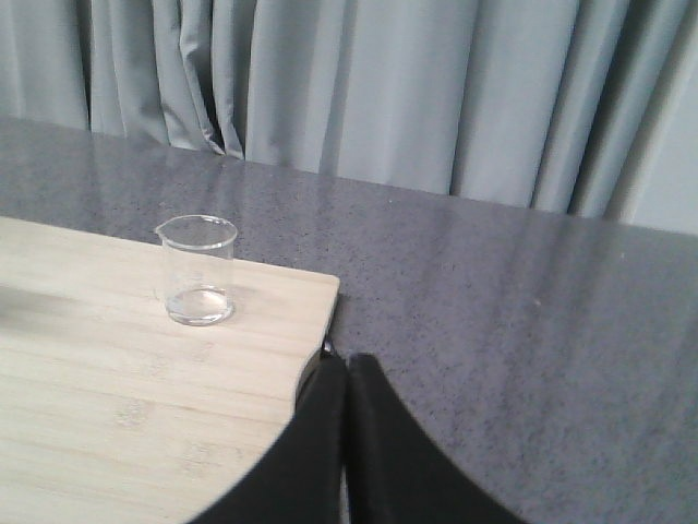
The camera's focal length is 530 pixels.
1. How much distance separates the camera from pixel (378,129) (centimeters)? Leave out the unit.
73.2
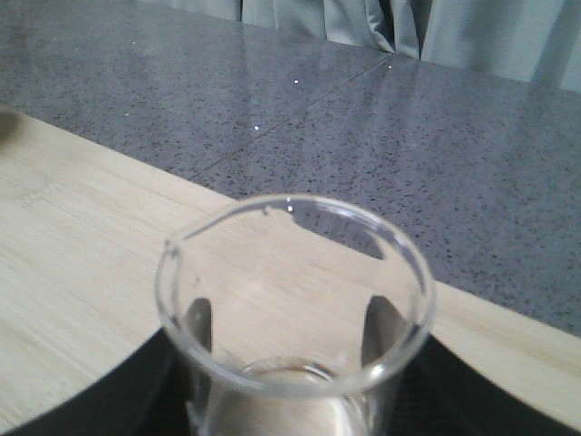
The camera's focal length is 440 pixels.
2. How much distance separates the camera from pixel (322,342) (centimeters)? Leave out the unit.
13.9
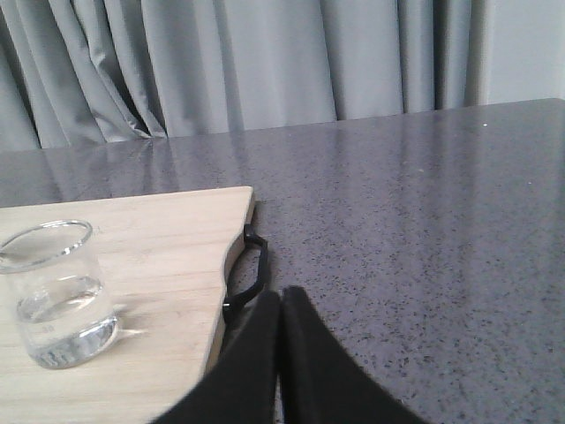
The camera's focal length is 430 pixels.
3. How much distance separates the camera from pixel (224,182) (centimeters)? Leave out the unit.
50.7
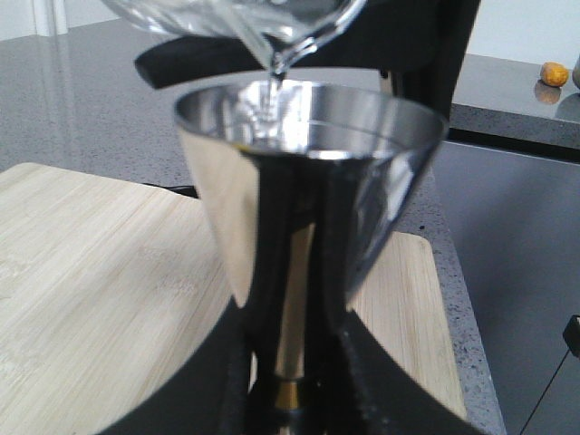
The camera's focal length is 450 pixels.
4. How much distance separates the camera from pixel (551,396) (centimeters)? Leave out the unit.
79.5
